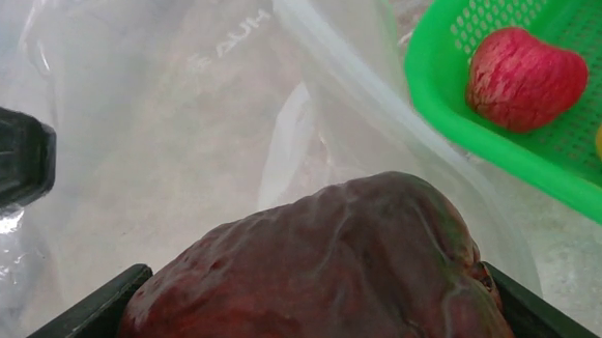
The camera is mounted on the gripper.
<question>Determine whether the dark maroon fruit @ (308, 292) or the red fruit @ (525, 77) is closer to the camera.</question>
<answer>the dark maroon fruit</answer>
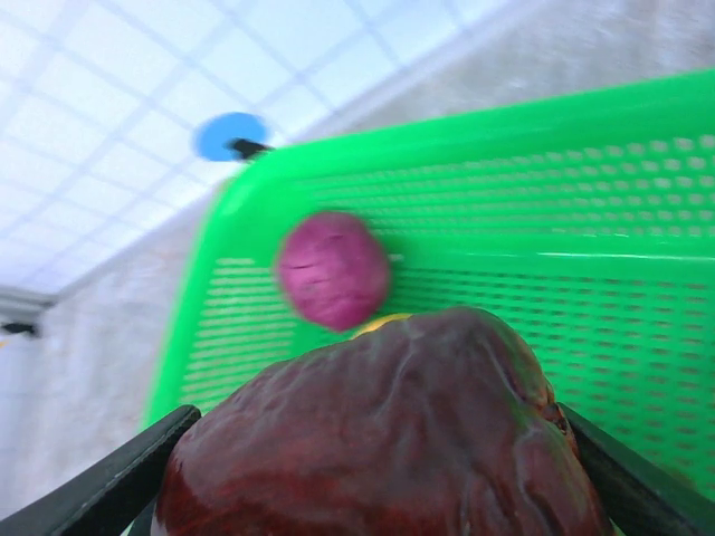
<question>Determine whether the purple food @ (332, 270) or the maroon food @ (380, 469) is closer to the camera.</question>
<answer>the maroon food</answer>
